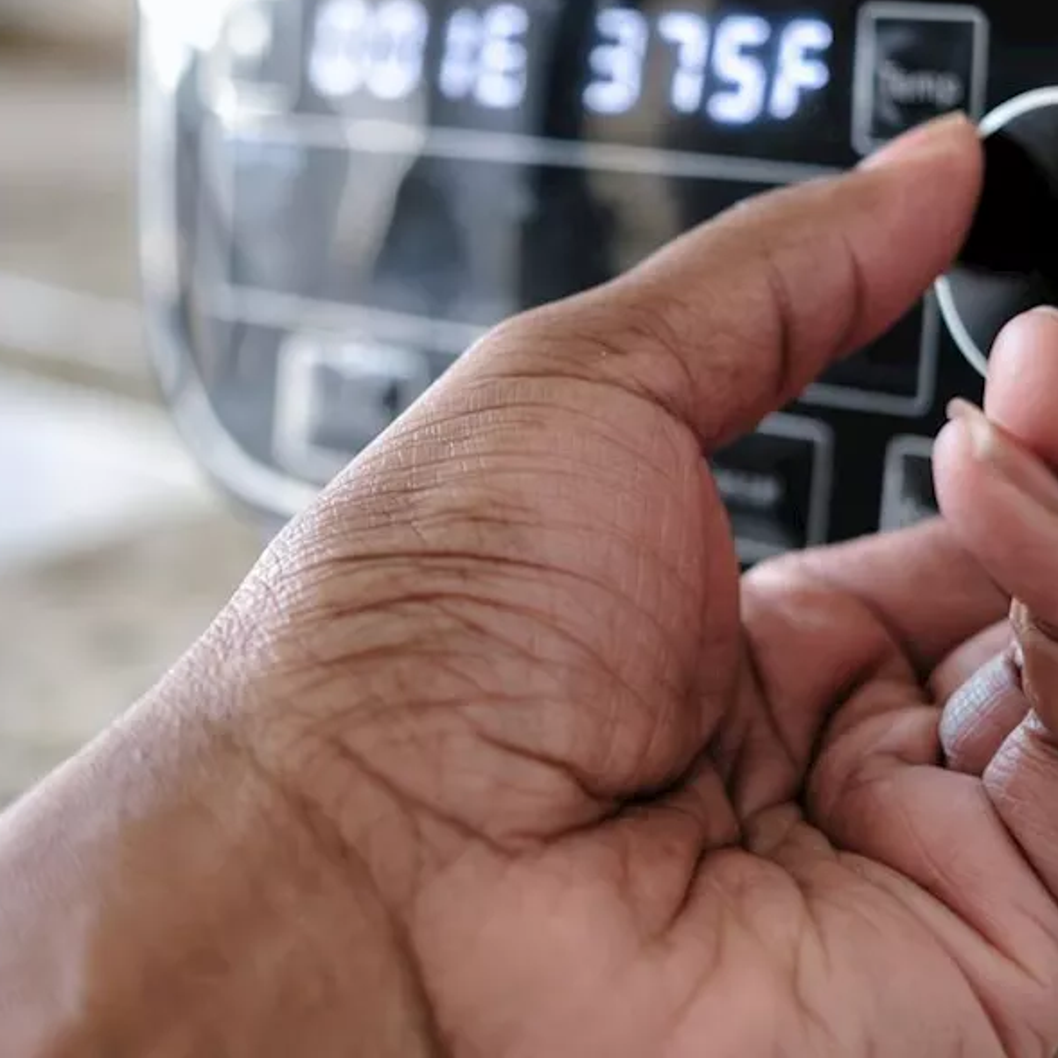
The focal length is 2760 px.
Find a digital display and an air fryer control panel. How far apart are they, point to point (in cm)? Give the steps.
Digital display: pixel (570, 49), depth ≈ 39.0 cm
Air fryer control panel: pixel (809, 61), depth ≈ 36.7 cm
Difference across the image ≈ 3.1 cm
Depth difference = 39.0 - 36.7 = 2.3 cm
Straight-line distance = √(difference across the image² + depth difference²) = √(3.1² + 2.3²) = 3.9 cm
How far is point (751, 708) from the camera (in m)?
0.361
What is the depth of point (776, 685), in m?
0.363
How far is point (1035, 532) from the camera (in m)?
0.283
